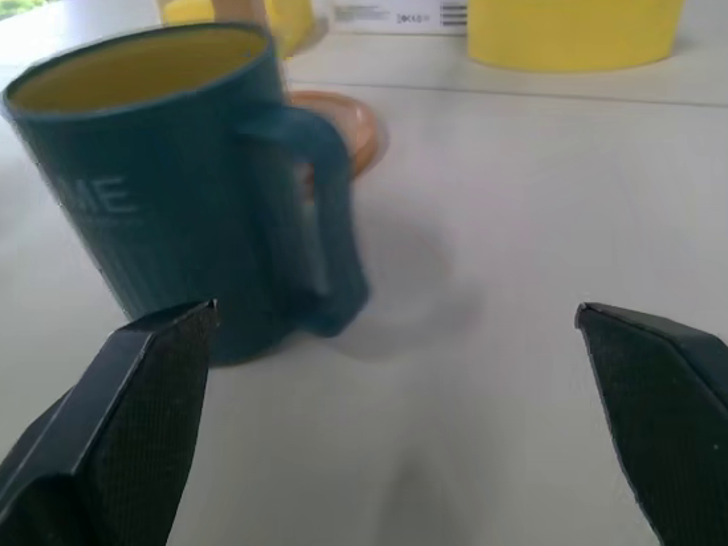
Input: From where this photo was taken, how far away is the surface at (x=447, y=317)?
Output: around 184 mm
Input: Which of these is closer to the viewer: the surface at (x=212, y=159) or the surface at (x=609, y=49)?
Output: the surface at (x=212, y=159)
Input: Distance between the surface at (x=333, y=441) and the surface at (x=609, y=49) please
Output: around 295 mm
